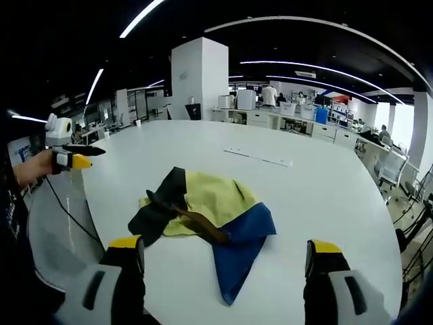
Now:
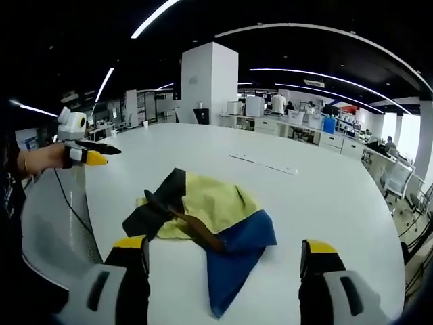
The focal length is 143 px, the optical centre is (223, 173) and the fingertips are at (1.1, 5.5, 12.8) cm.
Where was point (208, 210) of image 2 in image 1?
[210, 205]
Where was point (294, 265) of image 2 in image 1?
[294, 253]
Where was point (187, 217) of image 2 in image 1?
[190, 213]
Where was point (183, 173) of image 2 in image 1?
[183, 171]
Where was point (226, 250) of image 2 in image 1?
[230, 242]
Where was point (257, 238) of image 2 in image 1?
[258, 229]
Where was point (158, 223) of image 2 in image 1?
[163, 221]
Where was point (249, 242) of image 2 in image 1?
[251, 233]
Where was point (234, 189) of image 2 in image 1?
[233, 184]
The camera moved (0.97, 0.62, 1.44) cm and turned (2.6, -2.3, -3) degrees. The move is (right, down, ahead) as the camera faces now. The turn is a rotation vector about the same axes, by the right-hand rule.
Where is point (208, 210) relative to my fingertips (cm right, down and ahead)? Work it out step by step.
Match in image 1: (210, 205)
Lens distortion: small
Corrected for the turn = (210, 205) rotated by (-2.6, 2.3, 3) degrees = (214, 211)
Parallax in x = 214 - 208 = 6 px, too small to triangulate
Estimated depth: about 26.9 cm
Right of the camera: about -2.9 cm
Down from the camera: about 7.1 cm
From the fingertips = (right, down, depth) - fingertips = (-2.9, 7.1, 26.9) - (1.1, 5.5, 12.8) = (-4.0, 1.6, 14.1) cm
Is that point where the fingertips would close? no
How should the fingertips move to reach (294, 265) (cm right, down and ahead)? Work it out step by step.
Match in image 1: (294, 253)
Lens distortion: too large to triangulate
Estimated depth: about 17.8 cm
Right of the camera: about 11.7 cm
Down from the camera: about 15.2 cm
From the fingertips = (right, down, depth) - fingertips = (11.7, 15.2, 17.8) - (1.1, 5.5, 12.8) = (10.6, 9.7, 5.0) cm
Is that point where the fingertips would close? no
